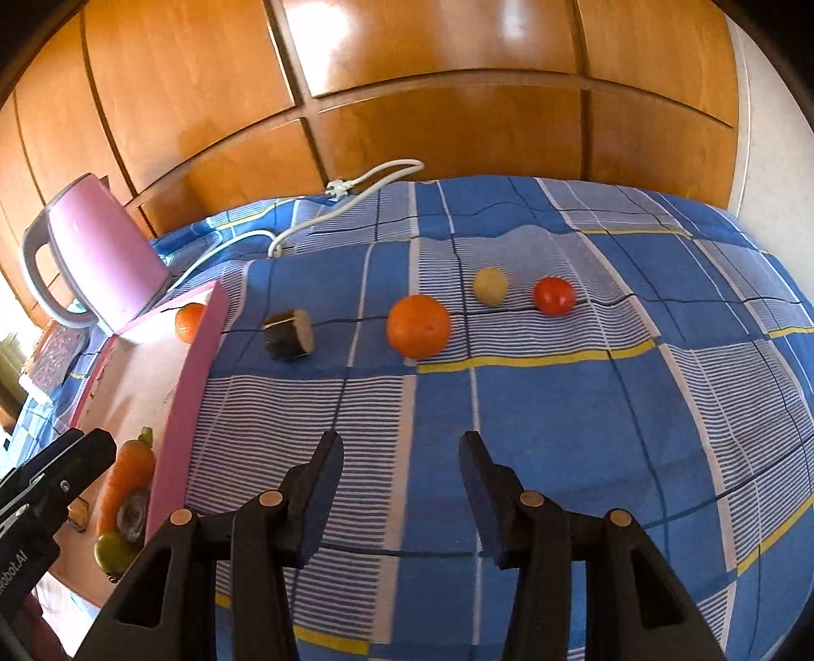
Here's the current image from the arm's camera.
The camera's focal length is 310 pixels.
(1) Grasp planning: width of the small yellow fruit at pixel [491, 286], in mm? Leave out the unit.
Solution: 26
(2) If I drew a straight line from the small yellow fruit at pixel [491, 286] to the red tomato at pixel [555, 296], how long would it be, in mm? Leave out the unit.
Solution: 45
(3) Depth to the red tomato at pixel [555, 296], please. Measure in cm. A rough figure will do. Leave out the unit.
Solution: 19
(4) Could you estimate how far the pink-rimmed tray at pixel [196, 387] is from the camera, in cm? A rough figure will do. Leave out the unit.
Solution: 20
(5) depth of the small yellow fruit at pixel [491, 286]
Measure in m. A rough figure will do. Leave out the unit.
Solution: 0.21
